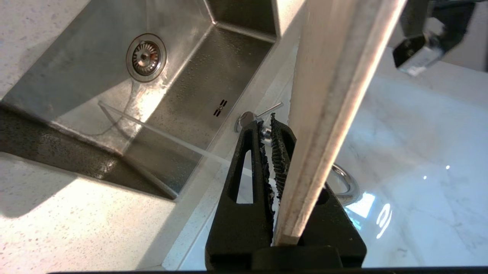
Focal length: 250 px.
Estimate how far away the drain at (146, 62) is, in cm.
62.0
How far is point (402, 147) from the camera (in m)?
0.703
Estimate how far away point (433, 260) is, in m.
0.566
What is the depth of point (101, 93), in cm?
55.2
